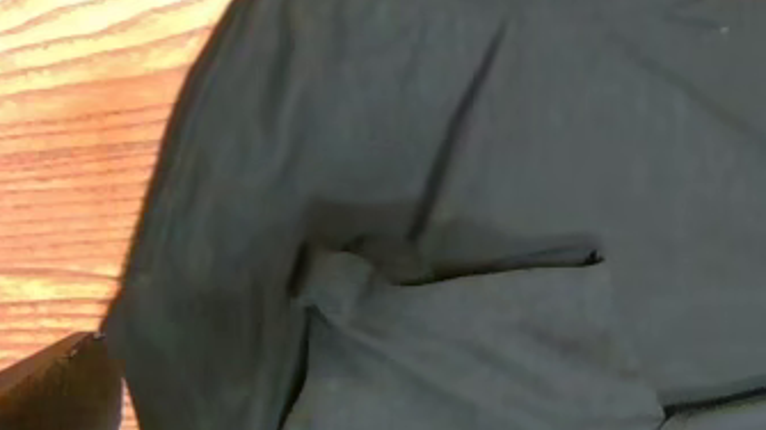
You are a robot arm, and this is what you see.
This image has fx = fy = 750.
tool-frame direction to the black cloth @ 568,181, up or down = Down
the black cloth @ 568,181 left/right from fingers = Right: 43 millimeters
